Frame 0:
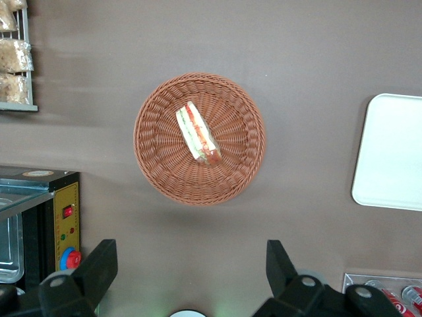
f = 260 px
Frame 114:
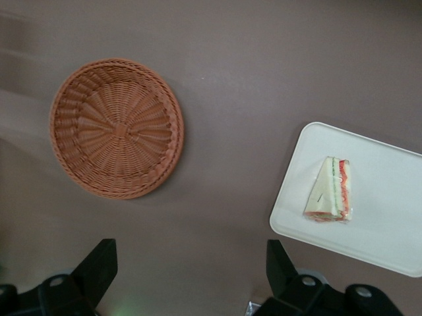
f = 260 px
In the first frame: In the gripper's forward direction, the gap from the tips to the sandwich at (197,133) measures 0.365 meters.
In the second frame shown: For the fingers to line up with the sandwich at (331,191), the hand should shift 0.246 meters to the right.
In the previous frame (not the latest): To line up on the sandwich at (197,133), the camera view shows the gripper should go up.
